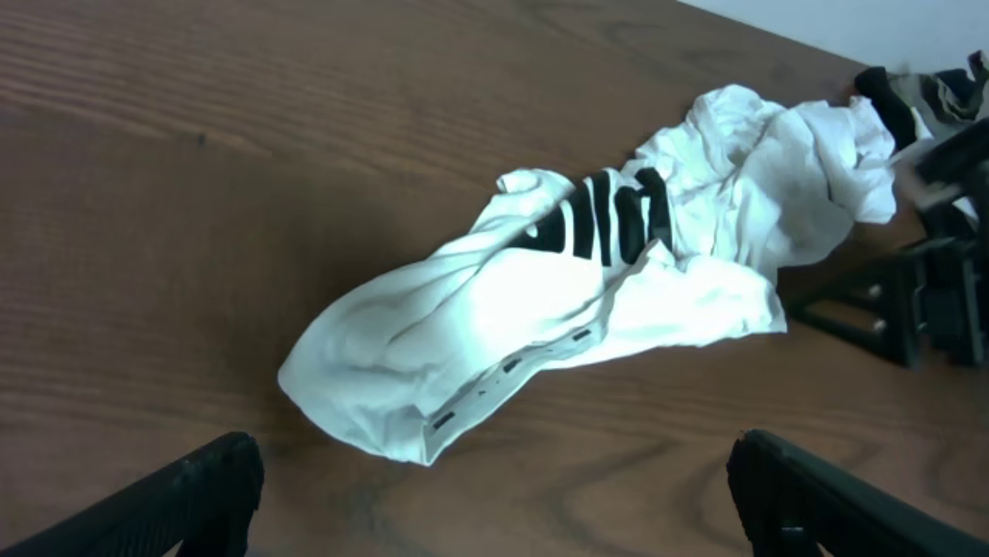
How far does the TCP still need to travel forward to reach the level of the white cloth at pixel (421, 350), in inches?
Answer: 6.6 in.
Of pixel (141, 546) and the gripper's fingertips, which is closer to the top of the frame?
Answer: The gripper's fingertips.
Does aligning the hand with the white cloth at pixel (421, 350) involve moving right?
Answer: No.
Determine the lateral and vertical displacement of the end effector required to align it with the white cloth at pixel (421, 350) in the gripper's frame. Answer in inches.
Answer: 1.7 in left and 3.5 in down.
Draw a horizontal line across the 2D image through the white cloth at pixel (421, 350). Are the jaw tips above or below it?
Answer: Below.
